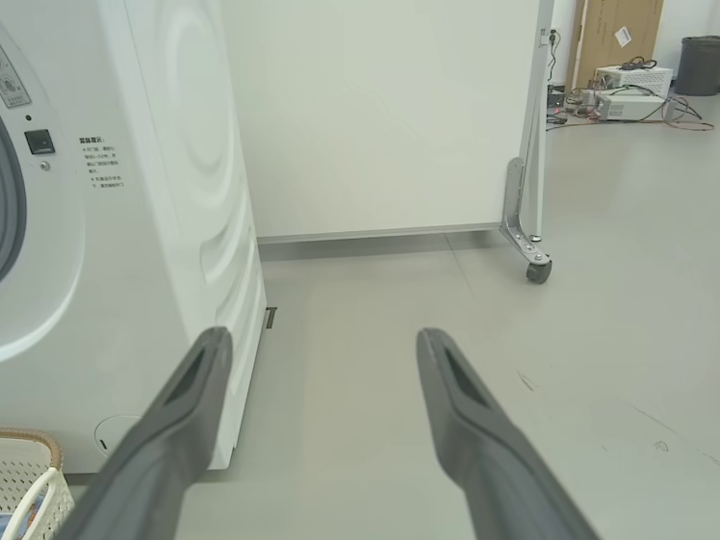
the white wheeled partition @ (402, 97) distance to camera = 106 cm
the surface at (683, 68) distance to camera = 280 cm
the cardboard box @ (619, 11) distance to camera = 284 cm
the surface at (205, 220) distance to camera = 60 cm
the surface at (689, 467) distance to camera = 63 cm
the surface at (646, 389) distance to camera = 77 cm
